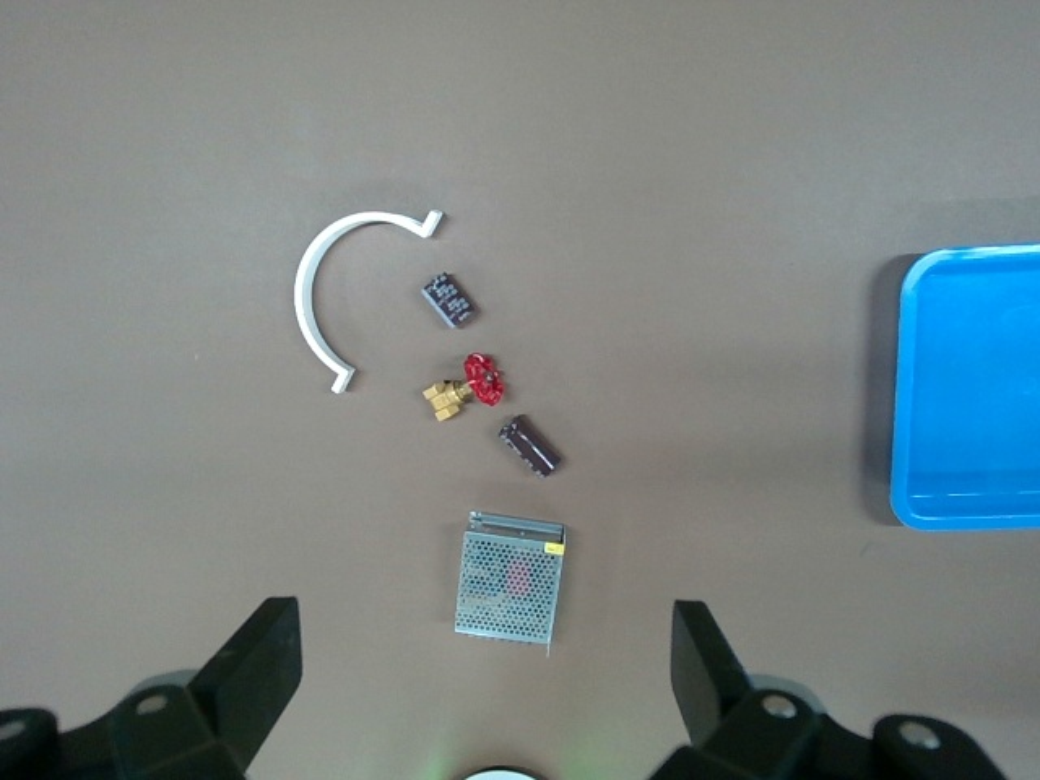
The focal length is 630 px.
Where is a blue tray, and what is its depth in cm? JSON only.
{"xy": [966, 442], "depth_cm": 60.6}
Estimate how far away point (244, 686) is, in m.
0.12
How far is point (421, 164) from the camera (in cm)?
59.1
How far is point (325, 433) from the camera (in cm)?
64.3
